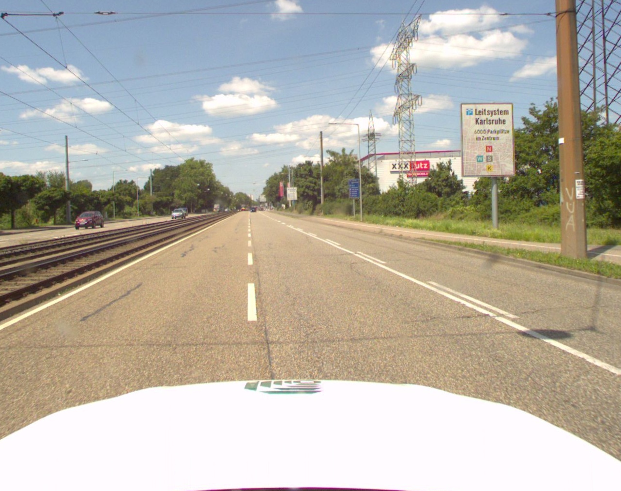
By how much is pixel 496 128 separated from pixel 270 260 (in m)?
13.2

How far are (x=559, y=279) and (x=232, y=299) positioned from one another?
6383mm

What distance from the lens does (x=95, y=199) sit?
6400cm

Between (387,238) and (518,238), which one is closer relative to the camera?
(518,238)

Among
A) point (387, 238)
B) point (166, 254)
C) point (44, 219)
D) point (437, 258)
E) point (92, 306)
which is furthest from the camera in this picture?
point (44, 219)

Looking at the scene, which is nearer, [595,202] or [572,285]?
[572,285]

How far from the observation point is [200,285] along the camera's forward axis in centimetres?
929

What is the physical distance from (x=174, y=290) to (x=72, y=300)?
177 cm

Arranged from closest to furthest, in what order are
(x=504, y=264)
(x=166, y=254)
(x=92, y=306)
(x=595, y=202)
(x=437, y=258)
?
(x=92, y=306) < (x=504, y=264) < (x=437, y=258) < (x=166, y=254) < (x=595, y=202)

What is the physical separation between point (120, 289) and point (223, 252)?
7056 mm

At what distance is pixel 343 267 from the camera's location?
1166 centimetres

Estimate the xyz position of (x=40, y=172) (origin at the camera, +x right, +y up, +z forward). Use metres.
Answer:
(-37.19, 9.80, 61.07)

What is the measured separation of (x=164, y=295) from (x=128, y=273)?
3259 mm

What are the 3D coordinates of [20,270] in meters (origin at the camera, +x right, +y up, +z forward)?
(-8.30, -0.70, 12.91)

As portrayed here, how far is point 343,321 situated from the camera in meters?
6.36

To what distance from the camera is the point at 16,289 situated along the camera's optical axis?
10142 mm

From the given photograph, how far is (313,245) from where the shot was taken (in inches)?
709

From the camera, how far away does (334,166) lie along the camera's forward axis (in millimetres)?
62142

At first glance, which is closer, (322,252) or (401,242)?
(322,252)

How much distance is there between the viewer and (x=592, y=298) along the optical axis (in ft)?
25.6

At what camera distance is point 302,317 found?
663 centimetres

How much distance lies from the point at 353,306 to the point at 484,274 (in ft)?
13.9

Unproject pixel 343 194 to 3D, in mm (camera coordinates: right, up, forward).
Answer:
(3306, 5462, 50090)
